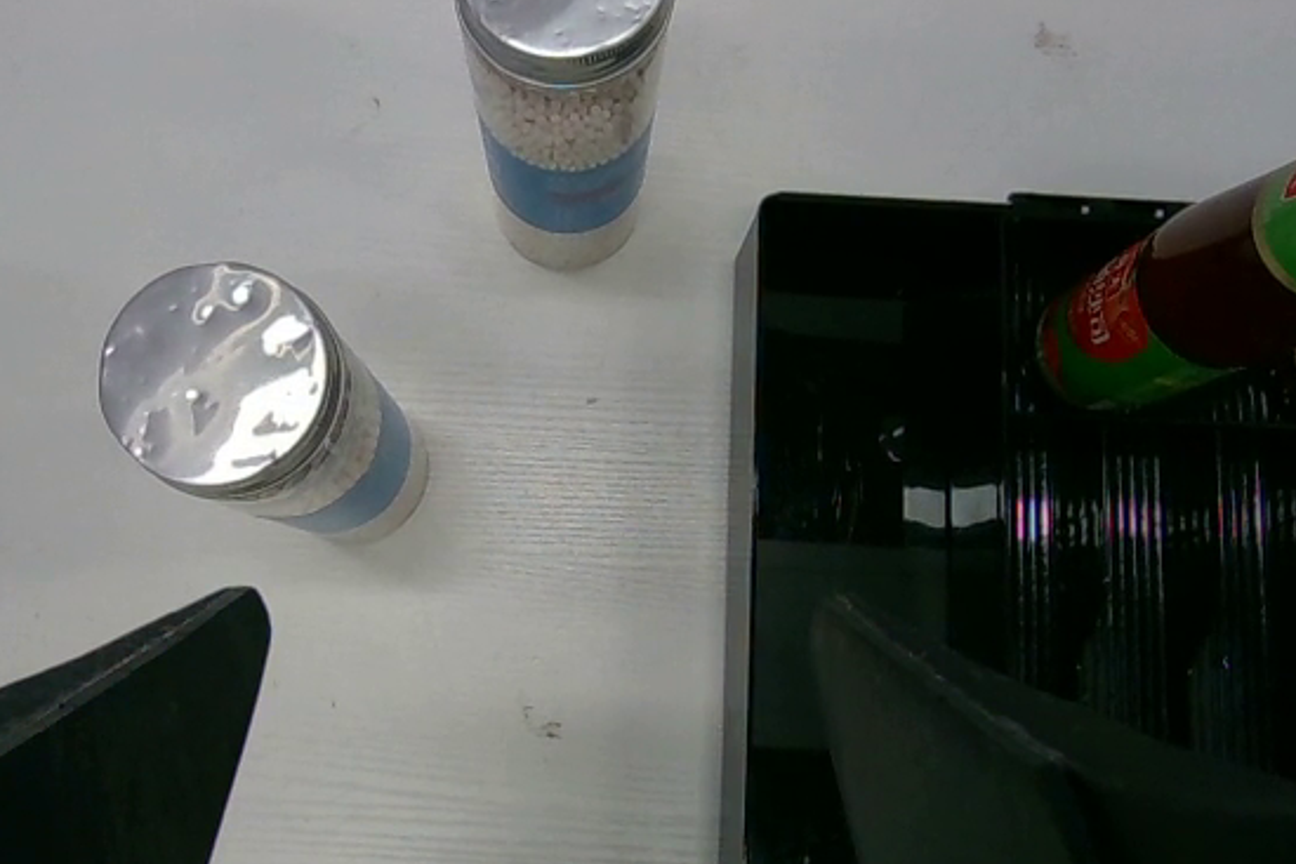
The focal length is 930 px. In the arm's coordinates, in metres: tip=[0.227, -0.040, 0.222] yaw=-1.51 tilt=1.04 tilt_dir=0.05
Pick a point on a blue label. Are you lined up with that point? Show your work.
Blue label: at (552, 201)
Where the gripper would land if lowered vertically: (552, 630)
Offset right in the picture ≈ 0.001 m
Offset up in the picture ≈ 0.143 m
Picture right, in the arm's axes = (cos(yaw), sin(yaw)) = (cos(-1.51), sin(-1.51)) = (0.061, -0.998)
Picture up, in the arm's axes = (-sin(yaw), cos(yaw)) = (0.998, 0.061)
Move = offset right · picture right + offset up · picture up = 0.001 · (0.061, -0.998) + 0.143 · (0.998, 0.061) = (0.143, 0.008) m
Goal = tip + move = (0.227, -0.040) + (0.143, 0.008) = (0.370, -0.032) m
Length of the move = √(0.143² + 0.008²) = 0.143 m
Lined up (within 0.02 m)? 0.143 ≥ 0.02, so no
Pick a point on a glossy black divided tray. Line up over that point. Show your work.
Glossy black divided tray: at (1134, 566)
Where the gripper would land if lowered vertically: (552, 630)
Offset right in the picture ≈ 0.226 m
Offset up in the picture ≈ 0.024 m
Picture right, in the arm's axes = (cos(yaw), sin(yaw)) = (cos(-1.51), sin(-1.51)) = (0.061, -0.998)
Picture up, in the arm's axes = (-sin(yaw), cos(yaw)) = (0.998, 0.061)
Move = offset right · picture right + offset up · picture up = 0.226 · (0.061, -0.998) + 0.024 · (0.998, 0.061) = (0.038, -0.224) m
Goal = tip + move = (0.227, -0.040) + (0.038, -0.224) = (0.265, -0.264) m
Length of the move = √(0.038² + (-0.224)²) = 0.227 m
Lined up to begin with (within 0.02 m)? 0.227 ≥ 0.02, so no
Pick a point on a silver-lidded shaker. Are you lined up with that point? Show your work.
Silver-lidded shaker: at (234, 394)
Where the gripper would land if lowered vertically: (552, 630)
Offset right in the picture ≈ -0.074 m
Offset up in the picture ≈ 0.053 m
Picture right, in the arm's axes = (cos(yaw), sin(yaw)) = (cos(-1.51), sin(-1.51)) = (0.061, -0.998)
Picture up, in the arm's axes = (-sin(yaw), cos(yaw)) = (0.998, 0.061)
Move = offset right · picture right + offset up · picture up = -0.074 · (0.061, -0.998) + 0.053 · (0.998, 0.061) = (0.048, 0.077) m
Goal = tip + move = (0.227, -0.040) + (0.048, 0.077) = (0.275, 0.037) m
Length of the move = √(0.048² + 0.077²) = 0.091 m
Lined up (within 0.02 m)? 0.091 ≥ 0.02, so no
